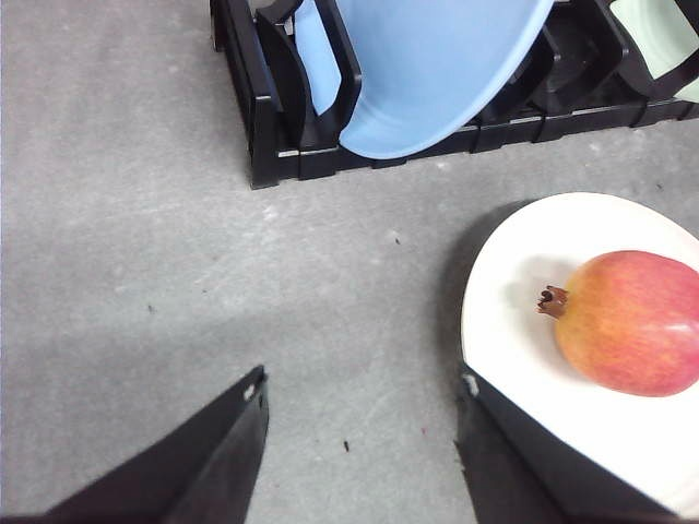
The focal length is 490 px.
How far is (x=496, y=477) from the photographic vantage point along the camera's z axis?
3.69 inches

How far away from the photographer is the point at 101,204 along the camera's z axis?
0.28 metres

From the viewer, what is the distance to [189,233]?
0.28 m

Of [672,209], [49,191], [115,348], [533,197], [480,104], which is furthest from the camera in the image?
[672,209]

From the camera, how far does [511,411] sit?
0.10 metres

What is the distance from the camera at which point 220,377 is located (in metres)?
0.26

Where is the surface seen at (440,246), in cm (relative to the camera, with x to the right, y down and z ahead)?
(5.0, -1.0, 32.0)

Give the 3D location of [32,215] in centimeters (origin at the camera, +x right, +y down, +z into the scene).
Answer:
(-17.9, -2.5, 27.0)

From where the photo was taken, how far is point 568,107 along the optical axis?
35.3 cm

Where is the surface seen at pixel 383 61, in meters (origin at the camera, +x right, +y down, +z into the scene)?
(0.012, -0.122, 0.304)

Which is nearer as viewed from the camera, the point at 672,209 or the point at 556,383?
the point at 556,383

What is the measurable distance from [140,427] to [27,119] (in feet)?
0.63

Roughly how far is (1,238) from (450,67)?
25.0cm

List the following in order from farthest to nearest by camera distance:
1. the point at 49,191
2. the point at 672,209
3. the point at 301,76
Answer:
the point at 672,209 > the point at 301,76 > the point at 49,191

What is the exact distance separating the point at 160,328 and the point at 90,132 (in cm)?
12.9

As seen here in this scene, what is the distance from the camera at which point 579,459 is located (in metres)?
0.08

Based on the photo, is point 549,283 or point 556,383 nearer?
point 556,383

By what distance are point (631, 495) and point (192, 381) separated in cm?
22.3

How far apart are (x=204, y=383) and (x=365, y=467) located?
0.09 m

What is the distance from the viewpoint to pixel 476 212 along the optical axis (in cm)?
33.6

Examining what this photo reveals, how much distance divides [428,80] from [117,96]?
7.53 inches

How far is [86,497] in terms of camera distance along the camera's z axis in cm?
7.2

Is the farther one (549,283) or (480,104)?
(549,283)
